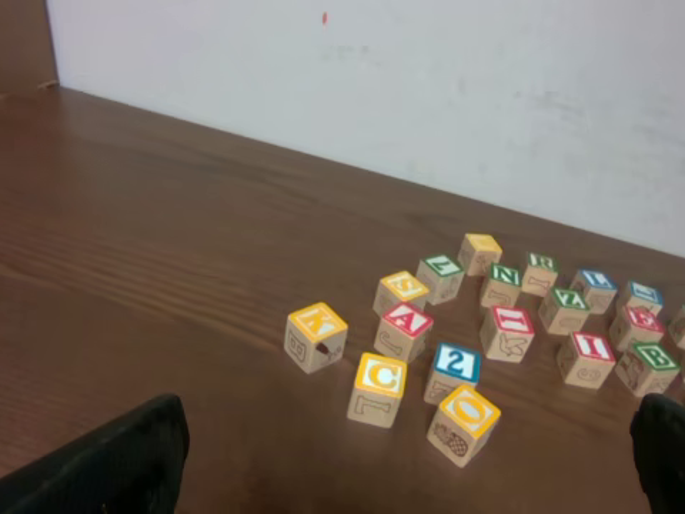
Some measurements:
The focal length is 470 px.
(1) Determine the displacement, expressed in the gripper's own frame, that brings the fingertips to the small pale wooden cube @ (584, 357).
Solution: Right: 0.133 m / down: 0.146 m / forward: 0.206 m
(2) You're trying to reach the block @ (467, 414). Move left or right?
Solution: Right
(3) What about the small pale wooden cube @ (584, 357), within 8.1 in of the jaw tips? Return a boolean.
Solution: False
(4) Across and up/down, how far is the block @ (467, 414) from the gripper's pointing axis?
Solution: Right: 0.037 m / down: 0.131 m
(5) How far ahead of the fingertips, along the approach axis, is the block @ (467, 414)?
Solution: 0.134 m
